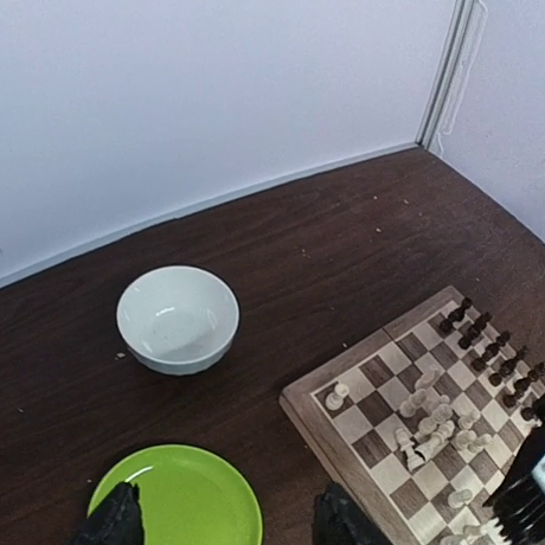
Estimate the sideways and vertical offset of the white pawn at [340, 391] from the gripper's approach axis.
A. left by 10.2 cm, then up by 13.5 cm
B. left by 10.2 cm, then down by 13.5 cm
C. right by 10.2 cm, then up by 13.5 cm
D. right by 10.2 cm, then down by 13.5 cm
D
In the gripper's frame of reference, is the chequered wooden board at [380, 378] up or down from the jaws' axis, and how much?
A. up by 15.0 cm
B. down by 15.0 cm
B
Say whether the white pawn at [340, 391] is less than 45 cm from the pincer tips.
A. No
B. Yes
B
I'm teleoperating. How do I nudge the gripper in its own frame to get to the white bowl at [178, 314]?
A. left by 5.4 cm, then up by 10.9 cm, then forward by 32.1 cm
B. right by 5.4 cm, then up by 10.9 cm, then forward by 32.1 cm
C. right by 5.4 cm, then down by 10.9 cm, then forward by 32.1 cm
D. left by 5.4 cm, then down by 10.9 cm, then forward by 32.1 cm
D
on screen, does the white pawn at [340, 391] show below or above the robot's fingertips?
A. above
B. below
A
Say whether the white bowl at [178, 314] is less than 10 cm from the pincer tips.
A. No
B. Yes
A
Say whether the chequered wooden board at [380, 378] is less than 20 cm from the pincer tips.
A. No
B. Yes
A
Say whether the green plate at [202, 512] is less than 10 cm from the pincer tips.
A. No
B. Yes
A
